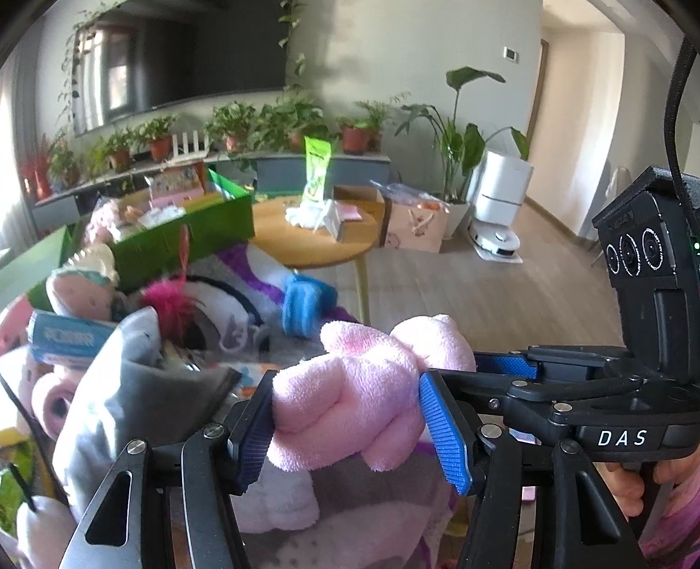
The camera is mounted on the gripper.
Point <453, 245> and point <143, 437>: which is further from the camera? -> Point <453, 245>.
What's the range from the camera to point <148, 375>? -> Approx. 11 cm.
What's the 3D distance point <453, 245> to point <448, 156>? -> Approx. 51 cm.
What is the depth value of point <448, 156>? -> Approx. 129 cm.
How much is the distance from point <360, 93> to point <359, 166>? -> Approx. 48 cm.
